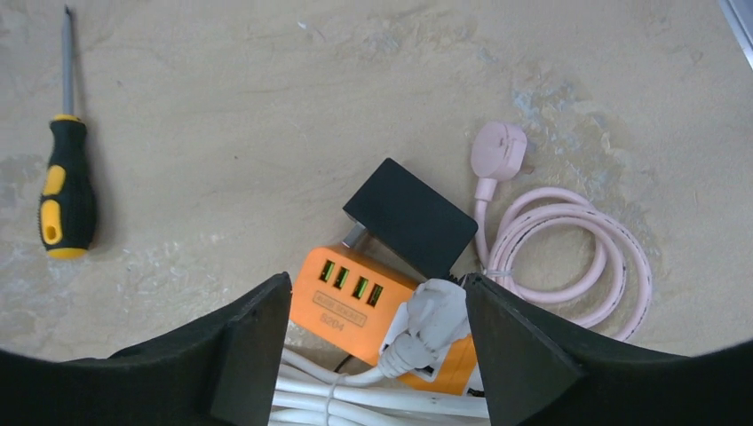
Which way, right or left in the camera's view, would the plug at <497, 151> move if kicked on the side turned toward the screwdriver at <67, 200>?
Right.
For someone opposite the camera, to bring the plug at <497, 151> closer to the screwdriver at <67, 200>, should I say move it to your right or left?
Right.
